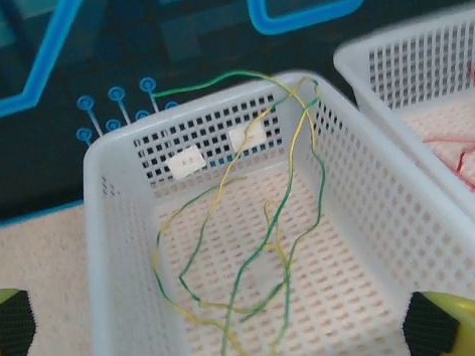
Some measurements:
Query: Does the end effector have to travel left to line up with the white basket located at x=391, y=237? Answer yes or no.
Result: no
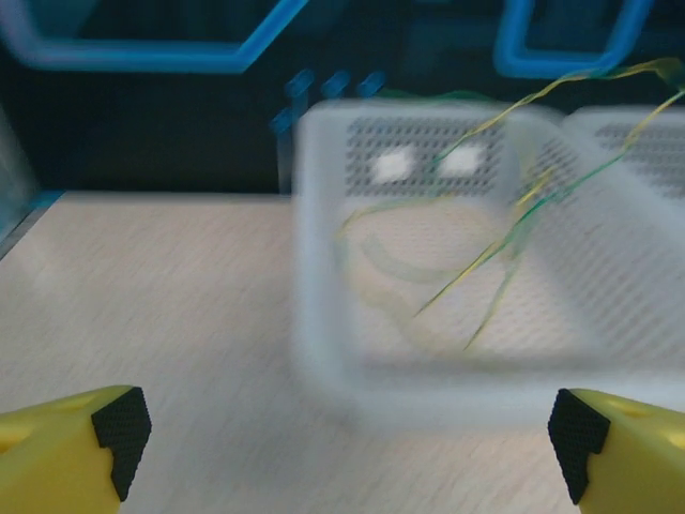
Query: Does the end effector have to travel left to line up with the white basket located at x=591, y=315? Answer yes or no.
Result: no
